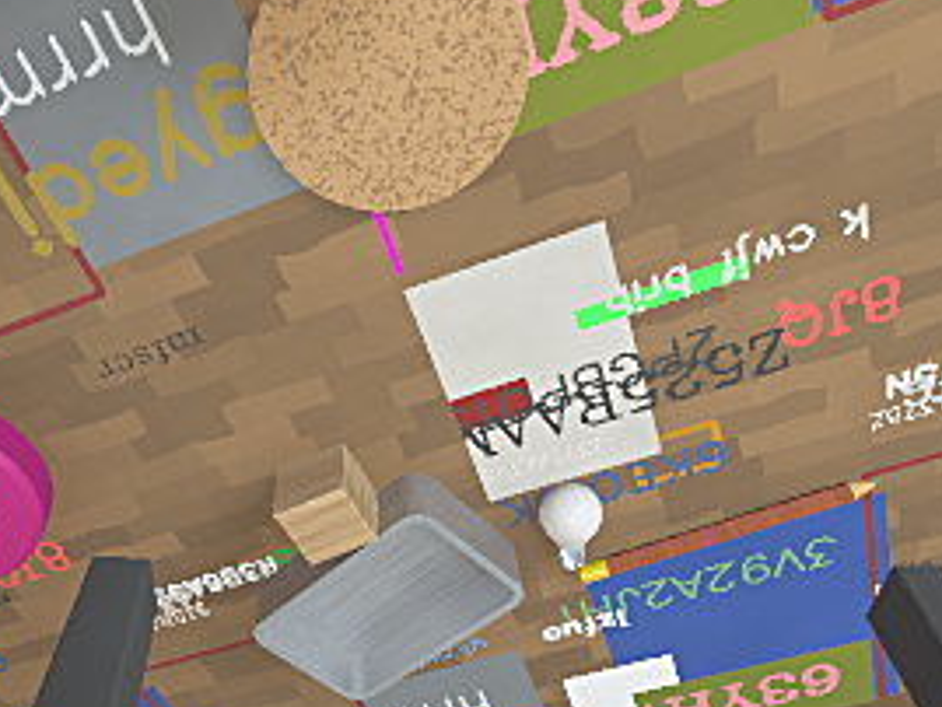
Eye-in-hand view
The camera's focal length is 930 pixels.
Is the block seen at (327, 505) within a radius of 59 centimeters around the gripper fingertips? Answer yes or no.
Yes.
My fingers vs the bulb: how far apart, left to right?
6.8 centimeters right.
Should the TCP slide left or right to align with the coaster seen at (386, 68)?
Left.
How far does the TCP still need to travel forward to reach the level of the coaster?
~21.6 centimeters.
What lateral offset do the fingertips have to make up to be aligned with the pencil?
13.9 centimeters right.
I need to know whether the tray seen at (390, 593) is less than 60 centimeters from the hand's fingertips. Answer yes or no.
Yes.
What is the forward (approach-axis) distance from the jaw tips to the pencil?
~20.9 centimeters.
